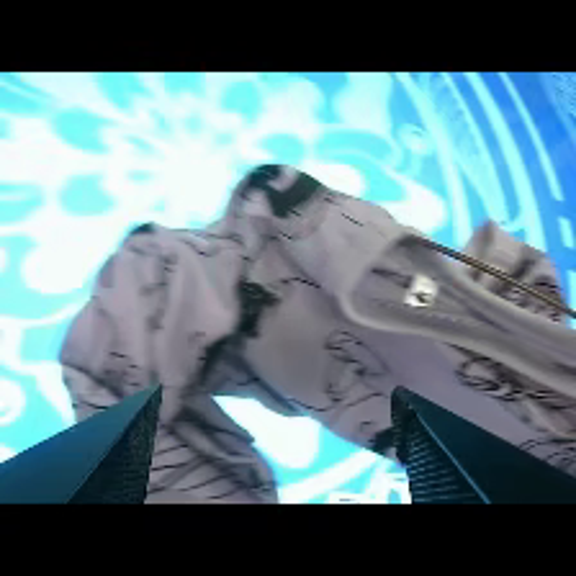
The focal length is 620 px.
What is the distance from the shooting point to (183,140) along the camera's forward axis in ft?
1.837

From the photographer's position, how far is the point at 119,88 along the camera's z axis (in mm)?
550

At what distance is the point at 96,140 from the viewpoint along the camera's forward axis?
53.0cm

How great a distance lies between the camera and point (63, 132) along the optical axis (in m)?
0.524

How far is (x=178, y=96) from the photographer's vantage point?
57.0 cm
